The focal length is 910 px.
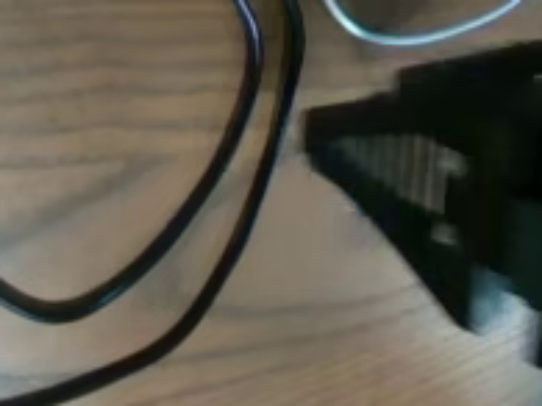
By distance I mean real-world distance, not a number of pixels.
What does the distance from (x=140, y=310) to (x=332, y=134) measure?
90 millimetres

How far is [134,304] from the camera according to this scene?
0.30 metres

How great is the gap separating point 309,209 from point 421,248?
8.8cm

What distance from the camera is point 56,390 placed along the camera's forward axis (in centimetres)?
29.2

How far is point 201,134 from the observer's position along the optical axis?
11.80 inches

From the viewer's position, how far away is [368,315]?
383 mm

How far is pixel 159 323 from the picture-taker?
312 mm

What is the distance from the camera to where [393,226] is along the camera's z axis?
268mm

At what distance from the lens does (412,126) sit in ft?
0.82

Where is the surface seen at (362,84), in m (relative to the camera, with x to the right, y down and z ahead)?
(0.033, -0.044, 0.343)

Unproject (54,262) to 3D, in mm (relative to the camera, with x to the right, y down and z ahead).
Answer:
(-68, 19, 277)

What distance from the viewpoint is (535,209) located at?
0.22 metres

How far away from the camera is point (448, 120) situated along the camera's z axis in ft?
0.78

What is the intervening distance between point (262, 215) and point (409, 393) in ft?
0.44

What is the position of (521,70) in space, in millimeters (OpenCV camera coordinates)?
(72, -39, 275)

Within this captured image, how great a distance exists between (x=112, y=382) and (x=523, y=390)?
251 mm

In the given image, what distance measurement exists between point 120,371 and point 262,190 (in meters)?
0.08

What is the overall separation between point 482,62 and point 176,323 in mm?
133
